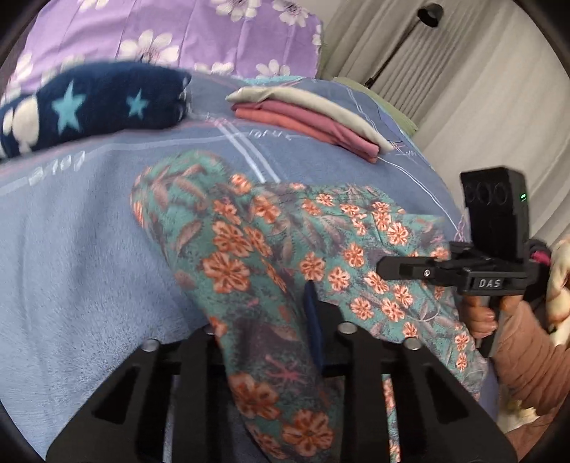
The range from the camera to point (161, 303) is 93 mm.
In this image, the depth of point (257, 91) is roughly 308 mm.
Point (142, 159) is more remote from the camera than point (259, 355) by 75 mm.
